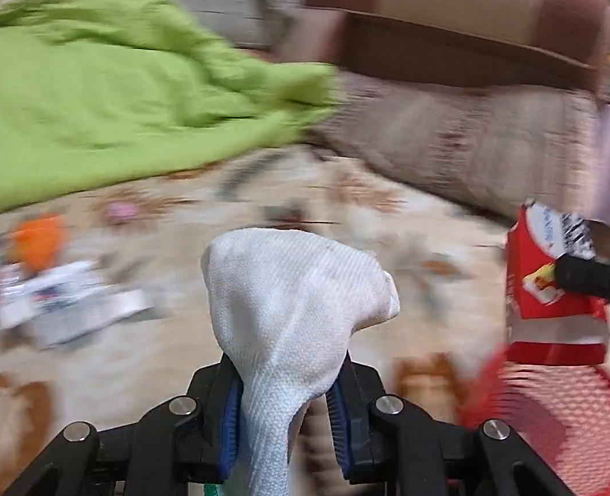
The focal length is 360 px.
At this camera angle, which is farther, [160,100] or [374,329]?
[160,100]

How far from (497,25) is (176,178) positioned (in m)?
0.727

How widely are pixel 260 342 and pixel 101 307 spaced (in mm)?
261

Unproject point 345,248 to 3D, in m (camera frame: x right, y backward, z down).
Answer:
(0.012, -0.103, 0.000)

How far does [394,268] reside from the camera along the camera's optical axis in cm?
40.3

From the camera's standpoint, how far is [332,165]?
645mm

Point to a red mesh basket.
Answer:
(571, 421)

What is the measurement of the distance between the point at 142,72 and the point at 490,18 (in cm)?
75.0

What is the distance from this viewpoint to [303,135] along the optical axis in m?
0.741

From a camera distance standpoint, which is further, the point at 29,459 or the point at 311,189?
the point at 311,189

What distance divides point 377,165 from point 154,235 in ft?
1.420

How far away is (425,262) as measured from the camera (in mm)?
421

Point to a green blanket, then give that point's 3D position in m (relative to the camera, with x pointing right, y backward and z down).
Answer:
(57, 98), at (-0.446, -0.486, -0.273)

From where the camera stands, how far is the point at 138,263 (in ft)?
1.182

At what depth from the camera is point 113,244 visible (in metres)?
0.384

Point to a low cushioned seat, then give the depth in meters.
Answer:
(461, 139), 0.597 meters

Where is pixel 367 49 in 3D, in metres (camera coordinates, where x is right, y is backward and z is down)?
(0.185, -0.889, -0.563)

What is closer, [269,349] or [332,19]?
[269,349]

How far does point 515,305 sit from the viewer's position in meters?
0.144

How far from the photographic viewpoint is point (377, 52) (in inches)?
34.16
